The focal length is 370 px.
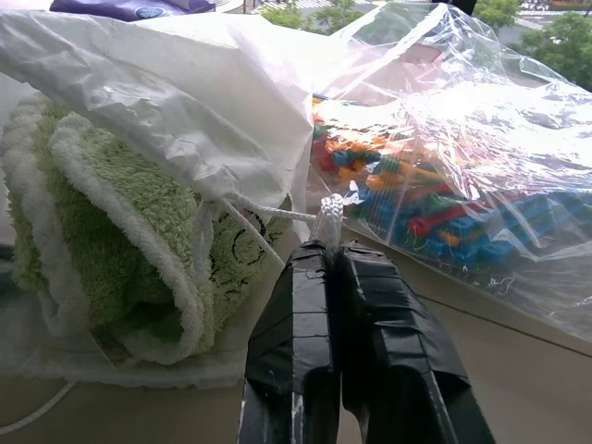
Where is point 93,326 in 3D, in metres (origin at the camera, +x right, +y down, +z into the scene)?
(-0.077, 0.041, 0.141)

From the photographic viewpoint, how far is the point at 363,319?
0.064 metres

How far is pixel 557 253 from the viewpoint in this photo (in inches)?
7.51

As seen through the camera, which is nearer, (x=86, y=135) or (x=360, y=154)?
(x=86, y=135)

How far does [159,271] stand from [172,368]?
0.070m

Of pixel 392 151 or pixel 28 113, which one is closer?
pixel 28 113

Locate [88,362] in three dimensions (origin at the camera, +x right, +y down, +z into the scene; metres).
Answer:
(-0.092, 0.063, 0.163)

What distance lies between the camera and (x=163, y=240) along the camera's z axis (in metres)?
0.116

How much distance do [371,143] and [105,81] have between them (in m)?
0.170

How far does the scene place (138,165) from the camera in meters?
0.123

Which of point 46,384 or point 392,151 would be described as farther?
point 392,151

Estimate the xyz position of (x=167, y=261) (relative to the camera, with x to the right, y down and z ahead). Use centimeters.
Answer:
(-3.9, 1.2, 11.5)

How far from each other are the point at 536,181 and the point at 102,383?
24.8cm

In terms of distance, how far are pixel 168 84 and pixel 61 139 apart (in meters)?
0.040

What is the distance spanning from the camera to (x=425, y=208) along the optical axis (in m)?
0.209

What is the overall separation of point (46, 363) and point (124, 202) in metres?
0.104

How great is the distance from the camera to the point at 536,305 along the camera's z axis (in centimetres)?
18.2

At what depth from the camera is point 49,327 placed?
132mm

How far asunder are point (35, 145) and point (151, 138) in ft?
0.179

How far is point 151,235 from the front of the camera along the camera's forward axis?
11.3 cm

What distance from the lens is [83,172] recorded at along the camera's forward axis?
0.115 metres
